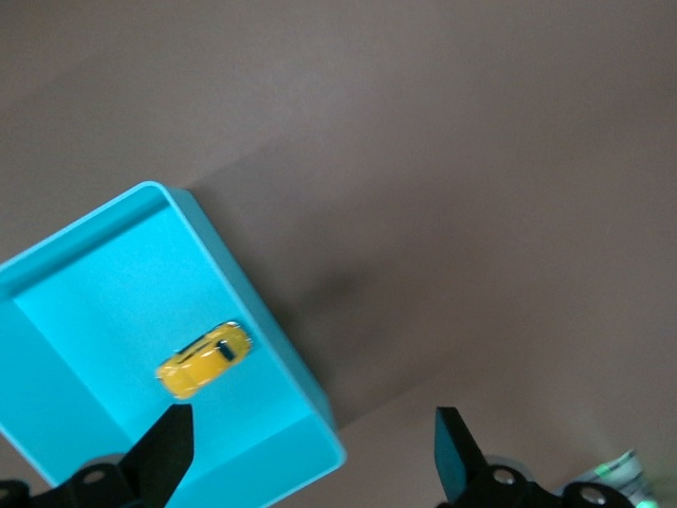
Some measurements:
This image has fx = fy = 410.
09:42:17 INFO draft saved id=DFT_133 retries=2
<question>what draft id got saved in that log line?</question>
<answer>DFT_133</answer>
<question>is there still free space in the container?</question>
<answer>Yes, most of the container is empty.</answer>
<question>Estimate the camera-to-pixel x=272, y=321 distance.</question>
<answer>Looking through the camera, pixel x=272, y=321 is about 44.5 centimeters away.</answer>
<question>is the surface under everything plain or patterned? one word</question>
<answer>Plain</answer>
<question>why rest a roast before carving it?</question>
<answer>Resting lets the juices settle so less runs out when you slice it.</answer>
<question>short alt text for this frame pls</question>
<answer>Yellow toy car in a blue bin</answer>
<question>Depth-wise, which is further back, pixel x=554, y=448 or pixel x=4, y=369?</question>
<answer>Of the pair pixel x=554, y=448 and pixel x=4, y=369, the one farther out is pixel x=554, y=448.</answer>
